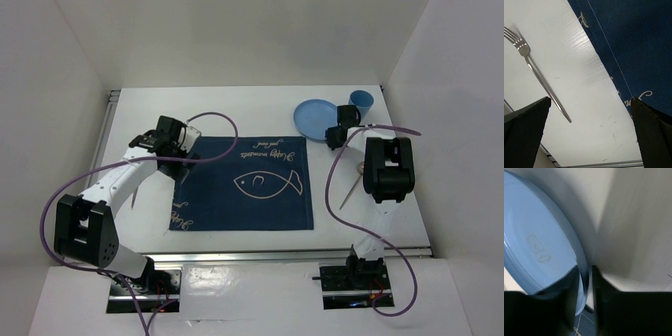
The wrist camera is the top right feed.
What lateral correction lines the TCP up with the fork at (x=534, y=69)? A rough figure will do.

left by 11 cm

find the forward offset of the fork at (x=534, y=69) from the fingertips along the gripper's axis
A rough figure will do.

11 cm

